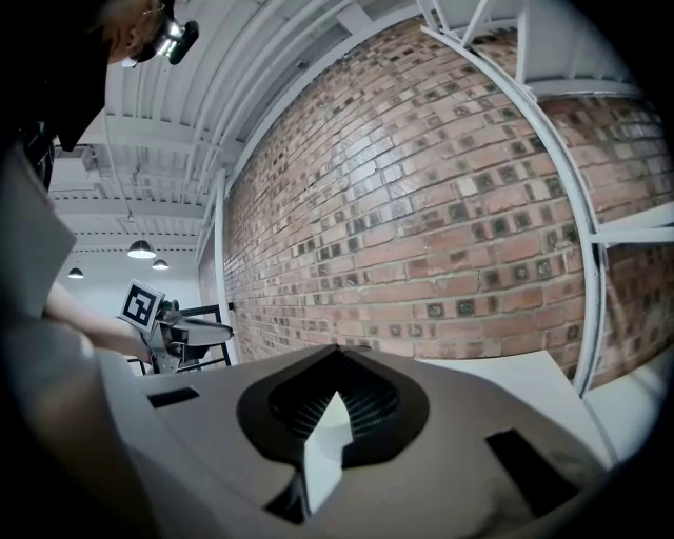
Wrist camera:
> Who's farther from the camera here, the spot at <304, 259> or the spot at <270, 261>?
spot at <270, 261>
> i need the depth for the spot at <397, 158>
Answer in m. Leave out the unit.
0.436
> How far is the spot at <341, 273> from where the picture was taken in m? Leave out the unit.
0.594
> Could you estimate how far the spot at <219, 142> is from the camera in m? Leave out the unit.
1.221
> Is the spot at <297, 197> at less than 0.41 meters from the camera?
No.
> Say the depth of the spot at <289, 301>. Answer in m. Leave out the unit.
0.829
